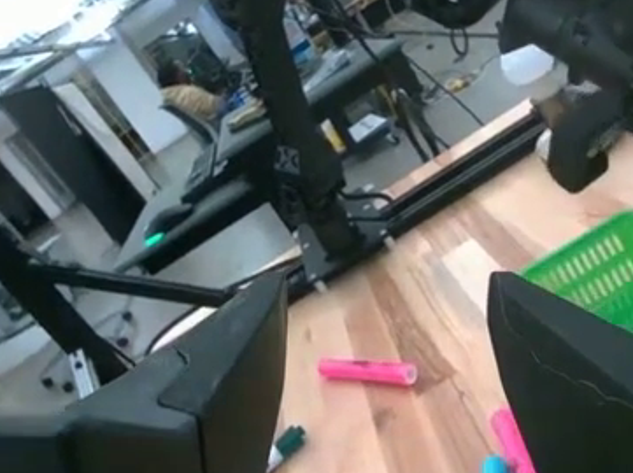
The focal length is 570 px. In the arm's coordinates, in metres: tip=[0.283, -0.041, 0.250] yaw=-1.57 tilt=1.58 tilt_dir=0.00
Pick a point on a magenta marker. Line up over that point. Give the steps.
Magenta marker: at (395, 374)
Going straight down, the gripper lands: below the picture
Error right in the picture ≈ -0.091 m
Error up in the picture ≈ 0.321 m
Picture right, in the arm's axes = (cos(yaw), sin(yaw)) = (cos(-1.57), sin(-1.57)) = (0.001, -1.000)
Picture up, in the arm's axes = (-sin(yaw), cos(yaw)) = (1.000, 0.001)
Move = error right * picture right + error up * picture up = -0.091 * (0.001, -1.000) + 0.321 * (1.000, 0.001) = (0.321, 0.091) m
Target = tip + move = (0.283, -0.041) + (0.321, 0.091) = (0.604, 0.050) m
Distance to move = sqrt(0.321^2 + 0.091^2) = 0.334 m
Lined up already (within 0.02 m)? 0.334 >= 0.02, so no
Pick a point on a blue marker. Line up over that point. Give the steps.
Blue marker: at (497, 472)
Going straight down, the gripper lands: below the picture
Error right in the picture ≈ -0.031 m
Error up in the picture ≈ 0.184 m
Picture right, in the arm's axes = (cos(yaw), sin(yaw)) = (cos(-1.57), sin(-1.57)) = (0.001, -1.000)
Picture up, in the arm's axes = (-sin(yaw), cos(yaw)) = (1.000, 0.001)
Move = error right * picture right + error up * picture up = -0.031 * (0.001, -1.000) + 0.184 * (1.000, 0.001) = (0.184, 0.031) m
Target = tip + move = (0.283, -0.041) + (0.184, 0.031) = (0.467, -0.010) m
Distance to move = sqrt(0.184^2 + 0.031^2) = 0.187 m
Lined up already (within 0.02 m)? 0.187 >= 0.02, so no
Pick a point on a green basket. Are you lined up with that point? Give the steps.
Green basket: at (630, 270)
Going straight down, the gripper lands: below the picture
Error right in the picture ≈ 0.120 m
Error up in the picture ≈ 0.302 m
Picture right, in the arm's axes = (cos(yaw), sin(yaw)) = (cos(-1.57), sin(-1.57)) = (0.001, -1.000)
Picture up, in the arm's axes = (-sin(yaw), cos(yaw)) = (1.000, 0.001)
Move = error right * picture right + error up * picture up = 0.120 * (0.001, -1.000) + 0.302 * (1.000, 0.001) = (0.302, -0.120) m
Target = tip + move = (0.283, -0.041) + (0.302, -0.120) = (0.585, -0.161) m
Distance to move = sqrt(0.302^2 + (-0.120)^2) = 0.325 m
Lined up (within 0.02 m)? 0.325 >= 0.02, so no
